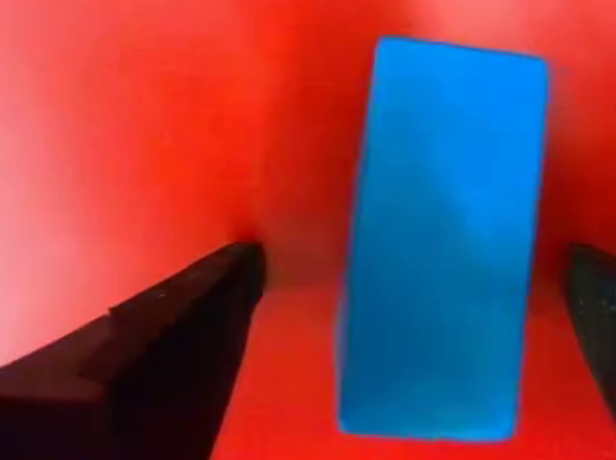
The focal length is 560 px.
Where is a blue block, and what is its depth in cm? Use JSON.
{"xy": [440, 238], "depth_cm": 8.6}
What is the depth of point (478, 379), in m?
0.087
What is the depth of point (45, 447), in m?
0.048
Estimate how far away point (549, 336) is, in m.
0.115
